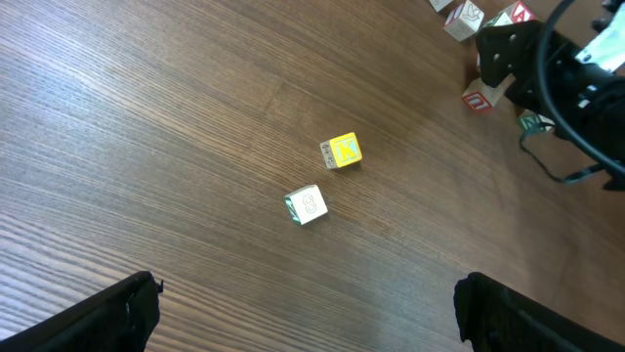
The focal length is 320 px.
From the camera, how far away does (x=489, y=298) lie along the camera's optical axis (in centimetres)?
8.3

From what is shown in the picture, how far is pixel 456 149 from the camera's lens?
40.2cm

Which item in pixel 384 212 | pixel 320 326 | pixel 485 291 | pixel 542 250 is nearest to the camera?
pixel 485 291

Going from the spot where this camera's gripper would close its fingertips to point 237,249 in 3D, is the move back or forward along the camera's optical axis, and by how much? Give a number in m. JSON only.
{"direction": "forward", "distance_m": 0.220}

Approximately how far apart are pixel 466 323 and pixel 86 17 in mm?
365

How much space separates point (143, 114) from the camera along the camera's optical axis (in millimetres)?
293

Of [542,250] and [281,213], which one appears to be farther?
[542,250]

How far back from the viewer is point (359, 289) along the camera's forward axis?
0.35 metres

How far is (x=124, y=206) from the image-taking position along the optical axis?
0.29m

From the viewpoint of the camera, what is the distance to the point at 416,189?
0.38 meters

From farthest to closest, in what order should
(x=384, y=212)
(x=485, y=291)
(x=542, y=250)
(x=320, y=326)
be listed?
(x=542, y=250)
(x=384, y=212)
(x=320, y=326)
(x=485, y=291)

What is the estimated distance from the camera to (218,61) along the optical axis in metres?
0.32

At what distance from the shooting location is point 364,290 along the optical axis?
0.36 m

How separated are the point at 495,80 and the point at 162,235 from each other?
0.37 meters

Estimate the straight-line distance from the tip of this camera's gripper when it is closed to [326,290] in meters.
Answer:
0.26

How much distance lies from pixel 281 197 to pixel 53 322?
0.27m

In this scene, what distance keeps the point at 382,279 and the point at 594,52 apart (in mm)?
298

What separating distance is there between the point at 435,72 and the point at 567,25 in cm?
24.5

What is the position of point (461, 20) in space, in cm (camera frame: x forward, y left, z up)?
(37.7, -17.8, 18.8)

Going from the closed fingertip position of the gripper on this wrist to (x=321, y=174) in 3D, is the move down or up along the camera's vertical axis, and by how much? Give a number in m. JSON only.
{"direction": "up", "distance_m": 0.036}

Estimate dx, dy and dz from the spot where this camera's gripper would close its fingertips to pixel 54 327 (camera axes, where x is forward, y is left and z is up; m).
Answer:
(-0.034, 0.050, 0.004)

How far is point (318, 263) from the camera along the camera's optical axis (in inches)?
13.41

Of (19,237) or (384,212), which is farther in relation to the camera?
(384,212)

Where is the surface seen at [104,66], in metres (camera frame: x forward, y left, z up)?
(0.285, 0.189, 0.100)

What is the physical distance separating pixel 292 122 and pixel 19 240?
0.854 feet

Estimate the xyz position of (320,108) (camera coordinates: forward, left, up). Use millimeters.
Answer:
(347, -9, 75)

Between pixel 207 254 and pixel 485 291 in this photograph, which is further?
pixel 207 254
